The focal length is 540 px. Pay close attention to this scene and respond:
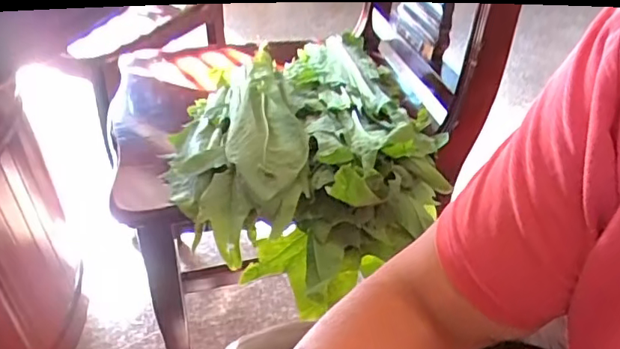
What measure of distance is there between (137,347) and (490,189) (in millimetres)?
815

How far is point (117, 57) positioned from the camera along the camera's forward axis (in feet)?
2.728

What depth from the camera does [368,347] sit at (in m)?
0.323

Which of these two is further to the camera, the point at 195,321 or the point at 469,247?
the point at 195,321

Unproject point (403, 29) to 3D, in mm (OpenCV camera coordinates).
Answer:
(128, -199, 745)

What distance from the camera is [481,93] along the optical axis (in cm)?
60.8

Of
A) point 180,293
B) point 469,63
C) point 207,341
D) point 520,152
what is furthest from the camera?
point 207,341

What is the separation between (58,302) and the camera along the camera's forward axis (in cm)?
83.9

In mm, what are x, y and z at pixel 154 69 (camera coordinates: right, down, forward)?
(-230, -156, 804)

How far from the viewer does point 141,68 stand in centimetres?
83.6

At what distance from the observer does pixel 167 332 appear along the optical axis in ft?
2.467

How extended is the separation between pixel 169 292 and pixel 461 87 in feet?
1.445

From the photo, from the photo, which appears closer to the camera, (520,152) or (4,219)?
(520,152)

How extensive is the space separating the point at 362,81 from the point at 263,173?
0.191 m

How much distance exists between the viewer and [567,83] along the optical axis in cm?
25.3

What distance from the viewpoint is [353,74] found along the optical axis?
64.6 centimetres

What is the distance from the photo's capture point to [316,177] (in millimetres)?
546

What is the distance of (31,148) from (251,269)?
1.174ft

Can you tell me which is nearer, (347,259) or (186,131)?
(347,259)

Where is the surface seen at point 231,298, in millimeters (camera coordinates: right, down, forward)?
(-147, 231, 1013)

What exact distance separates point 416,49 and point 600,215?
50.0 centimetres

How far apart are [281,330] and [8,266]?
453mm

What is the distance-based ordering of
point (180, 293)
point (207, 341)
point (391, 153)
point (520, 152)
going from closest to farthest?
1. point (520, 152)
2. point (391, 153)
3. point (180, 293)
4. point (207, 341)
